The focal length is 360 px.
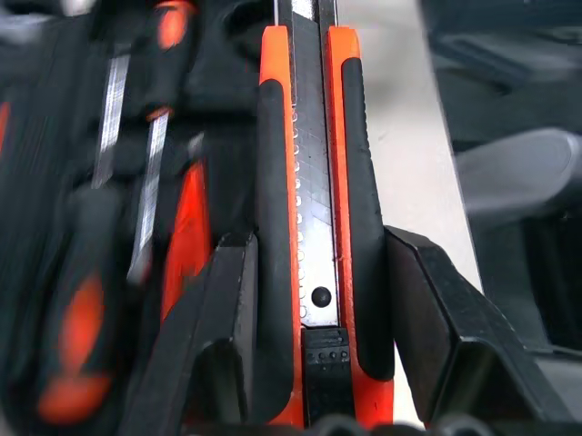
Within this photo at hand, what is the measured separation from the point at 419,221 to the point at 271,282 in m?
0.124

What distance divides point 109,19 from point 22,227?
134mm

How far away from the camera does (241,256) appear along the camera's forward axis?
0.080m

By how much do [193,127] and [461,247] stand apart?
0.153m

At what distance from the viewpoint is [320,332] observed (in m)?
0.091

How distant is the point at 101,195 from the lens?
0.524ft

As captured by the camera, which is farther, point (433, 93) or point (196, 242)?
point (433, 93)

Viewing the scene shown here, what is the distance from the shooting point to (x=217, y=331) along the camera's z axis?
0.199ft

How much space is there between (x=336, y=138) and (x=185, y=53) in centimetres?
13.8

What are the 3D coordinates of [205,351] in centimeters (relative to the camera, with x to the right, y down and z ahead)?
(-1.4, 2.2, 5.9)

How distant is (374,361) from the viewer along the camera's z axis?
0.088m

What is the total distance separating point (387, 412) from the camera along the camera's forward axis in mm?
85

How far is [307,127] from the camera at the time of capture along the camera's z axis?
116 mm

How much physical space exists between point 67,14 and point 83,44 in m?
0.026

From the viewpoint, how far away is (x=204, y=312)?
6.4 cm

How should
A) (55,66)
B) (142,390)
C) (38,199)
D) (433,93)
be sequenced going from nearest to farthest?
(142,390), (38,199), (55,66), (433,93)

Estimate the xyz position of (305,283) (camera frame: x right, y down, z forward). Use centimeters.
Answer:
(0.4, 1.8, 9.8)

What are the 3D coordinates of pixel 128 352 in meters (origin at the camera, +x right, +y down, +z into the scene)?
(-0.065, 0.054, 0.143)

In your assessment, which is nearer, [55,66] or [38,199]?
[38,199]

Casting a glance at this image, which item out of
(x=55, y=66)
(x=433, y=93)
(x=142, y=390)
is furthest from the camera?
(x=433, y=93)

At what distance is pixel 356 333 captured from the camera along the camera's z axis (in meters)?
0.090

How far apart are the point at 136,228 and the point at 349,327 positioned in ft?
0.366

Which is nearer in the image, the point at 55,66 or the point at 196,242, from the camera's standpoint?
the point at 196,242
